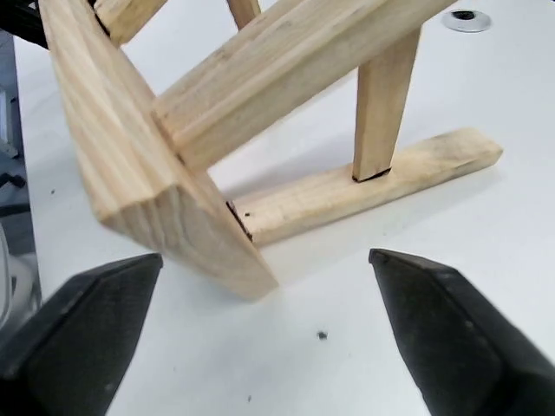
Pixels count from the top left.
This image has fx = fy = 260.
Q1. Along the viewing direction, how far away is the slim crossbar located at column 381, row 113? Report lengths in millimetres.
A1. around 164mm

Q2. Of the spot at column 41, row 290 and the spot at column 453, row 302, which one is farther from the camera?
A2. the spot at column 41, row 290

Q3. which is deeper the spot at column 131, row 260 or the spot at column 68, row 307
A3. the spot at column 131, row 260

